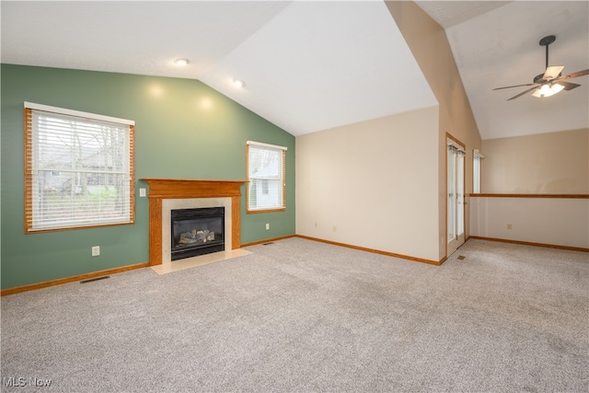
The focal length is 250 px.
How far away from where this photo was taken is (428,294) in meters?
2.70

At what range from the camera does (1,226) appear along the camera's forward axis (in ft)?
8.70

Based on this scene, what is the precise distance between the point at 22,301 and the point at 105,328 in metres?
1.32

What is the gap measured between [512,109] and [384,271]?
5.02 meters

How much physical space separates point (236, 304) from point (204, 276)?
1000 mm

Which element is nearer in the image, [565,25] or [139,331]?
[139,331]

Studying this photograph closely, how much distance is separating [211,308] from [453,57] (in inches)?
213

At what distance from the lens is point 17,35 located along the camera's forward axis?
2.27m

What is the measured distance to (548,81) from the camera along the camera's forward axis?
337cm

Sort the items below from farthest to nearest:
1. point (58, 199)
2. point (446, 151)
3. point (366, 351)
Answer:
point (446, 151) > point (58, 199) > point (366, 351)

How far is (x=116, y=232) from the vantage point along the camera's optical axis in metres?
3.41

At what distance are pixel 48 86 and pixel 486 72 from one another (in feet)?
22.2

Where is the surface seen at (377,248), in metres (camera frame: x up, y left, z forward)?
(-0.92, -1.48, 4.37)

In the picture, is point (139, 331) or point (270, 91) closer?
point (139, 331)

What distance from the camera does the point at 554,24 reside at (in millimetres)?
3406

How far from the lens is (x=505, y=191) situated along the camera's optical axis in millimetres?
6512

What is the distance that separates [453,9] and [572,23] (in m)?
1.68

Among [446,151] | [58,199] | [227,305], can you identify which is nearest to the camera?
[227,305]

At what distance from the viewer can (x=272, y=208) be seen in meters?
5.41

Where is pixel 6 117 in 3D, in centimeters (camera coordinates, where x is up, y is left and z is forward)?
(87, 314, 268)

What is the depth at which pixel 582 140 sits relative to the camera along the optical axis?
5.42 meters

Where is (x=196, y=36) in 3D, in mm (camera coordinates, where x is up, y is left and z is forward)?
(1850, 1133, 2832)
